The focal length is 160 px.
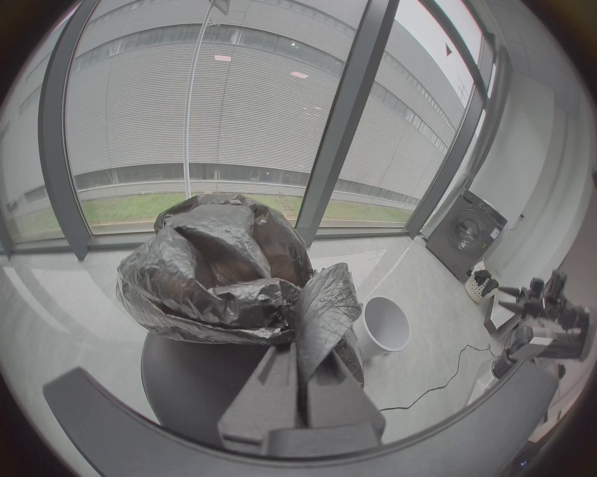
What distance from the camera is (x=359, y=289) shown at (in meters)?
0.876

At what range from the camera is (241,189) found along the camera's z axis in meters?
0.739

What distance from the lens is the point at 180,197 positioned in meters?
0.623

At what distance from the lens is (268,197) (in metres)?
0.824

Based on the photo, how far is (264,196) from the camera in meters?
0.809
